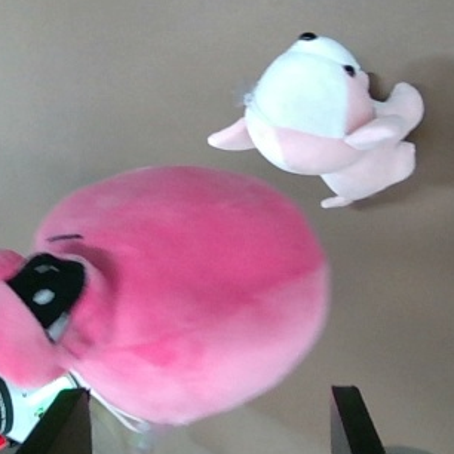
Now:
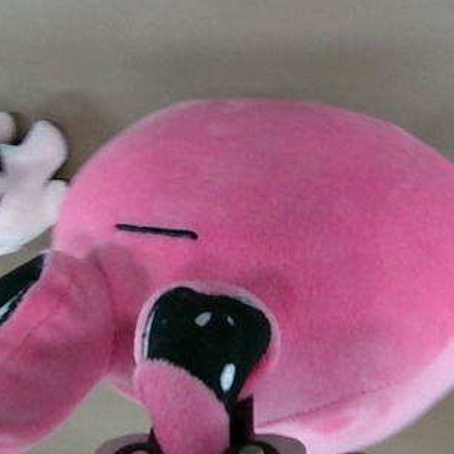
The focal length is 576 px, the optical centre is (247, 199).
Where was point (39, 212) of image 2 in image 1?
[388, 169]
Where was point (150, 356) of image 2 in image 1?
moved
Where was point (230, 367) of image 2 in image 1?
moved
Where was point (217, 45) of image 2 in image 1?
out of view
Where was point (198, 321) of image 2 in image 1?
moved
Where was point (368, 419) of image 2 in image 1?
moved
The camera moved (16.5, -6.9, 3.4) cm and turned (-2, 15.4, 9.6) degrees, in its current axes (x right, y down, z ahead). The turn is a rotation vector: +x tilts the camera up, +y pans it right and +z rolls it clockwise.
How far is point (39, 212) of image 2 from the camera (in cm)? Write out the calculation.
Same point in image 1: (388, 169)
Lens distortion: small
Corrected for the turn = (388, 169) rotated by (2, -15.4, -9.6) degrees = (223, 140)
Shift in x = 223 - 39 = 184 px
Pixels from centre = 223 - 247 = -24 px
Depth = (focal length × move right - pixels from centre × move ahead) / shift = (576 × 16.5 - (-24) × 3.4) / 184 = (9504 - (-81.6)) / 184 = 9585.6 / 184 = 52.1 cm
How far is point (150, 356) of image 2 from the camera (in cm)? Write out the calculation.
Same point in image 1: it moved, so can't triangulate
Depth by eye ≈ 12.9 cm
